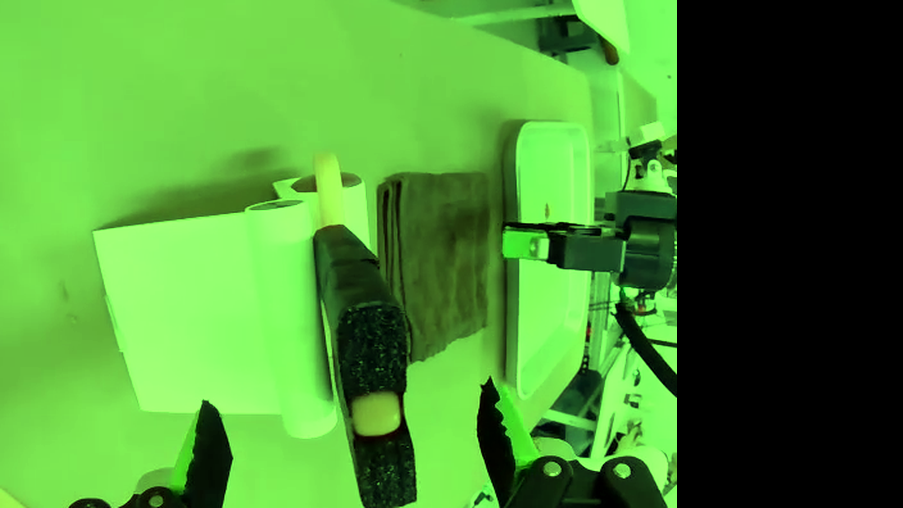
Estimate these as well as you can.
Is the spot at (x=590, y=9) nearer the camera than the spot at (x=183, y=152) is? no
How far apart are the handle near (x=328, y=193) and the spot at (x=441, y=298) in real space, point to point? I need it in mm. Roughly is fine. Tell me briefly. Just about 235 mm.
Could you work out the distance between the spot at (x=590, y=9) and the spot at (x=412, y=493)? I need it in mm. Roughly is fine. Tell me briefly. Best guess: 1166 mm.
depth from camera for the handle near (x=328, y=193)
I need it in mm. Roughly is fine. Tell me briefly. 224 mm.
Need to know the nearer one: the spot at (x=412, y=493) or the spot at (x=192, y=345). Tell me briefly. The nearer one is the spot at (x=412, y=493).
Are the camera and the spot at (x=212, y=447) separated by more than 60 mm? yes
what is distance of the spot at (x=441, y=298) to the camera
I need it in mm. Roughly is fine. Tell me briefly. 424 mm or so.
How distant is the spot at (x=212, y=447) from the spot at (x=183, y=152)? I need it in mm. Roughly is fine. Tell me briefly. roughly 174 mm
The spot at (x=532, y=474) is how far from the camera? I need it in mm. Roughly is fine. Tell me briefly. 86 mm, roughly.
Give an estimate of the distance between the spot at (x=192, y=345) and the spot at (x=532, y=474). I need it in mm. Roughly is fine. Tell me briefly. I get 174 mm.
